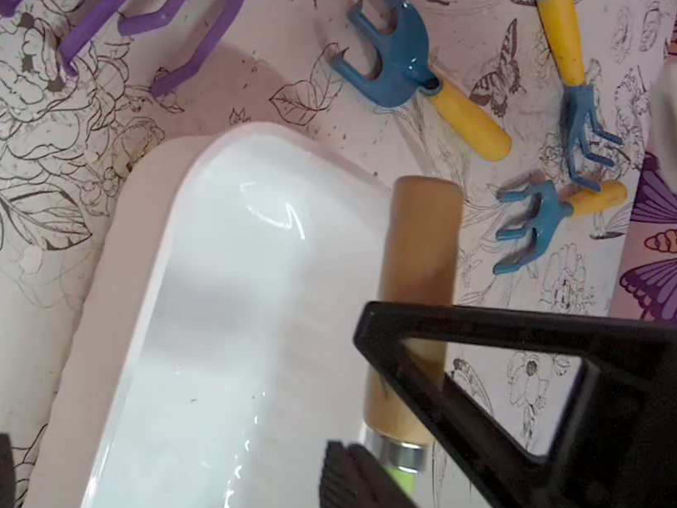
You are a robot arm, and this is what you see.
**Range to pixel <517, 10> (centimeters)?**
Around 50.8 cm.

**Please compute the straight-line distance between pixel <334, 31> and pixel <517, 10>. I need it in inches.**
roughly 8.9 in

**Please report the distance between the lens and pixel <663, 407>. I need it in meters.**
That's 0.157 m.

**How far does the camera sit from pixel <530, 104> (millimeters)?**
Maybe 552 mm.

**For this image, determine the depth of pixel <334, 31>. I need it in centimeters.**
About 34.9 cm.

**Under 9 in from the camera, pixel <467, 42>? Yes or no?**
No

